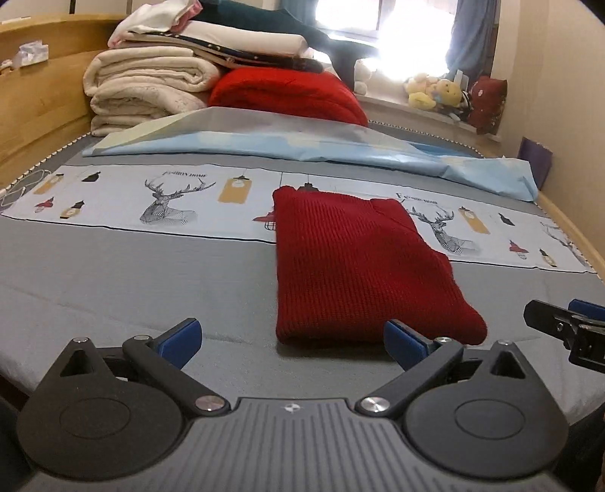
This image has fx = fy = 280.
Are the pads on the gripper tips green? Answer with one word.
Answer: Blue
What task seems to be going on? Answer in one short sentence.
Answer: A knitted garment is being folded on a bed.
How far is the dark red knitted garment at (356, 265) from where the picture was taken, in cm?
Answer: 32.3 cm
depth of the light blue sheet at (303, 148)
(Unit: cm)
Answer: 83.7 cm
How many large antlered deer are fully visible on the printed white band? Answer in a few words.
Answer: Two deer
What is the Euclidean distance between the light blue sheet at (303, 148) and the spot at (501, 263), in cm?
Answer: 65.0 cm
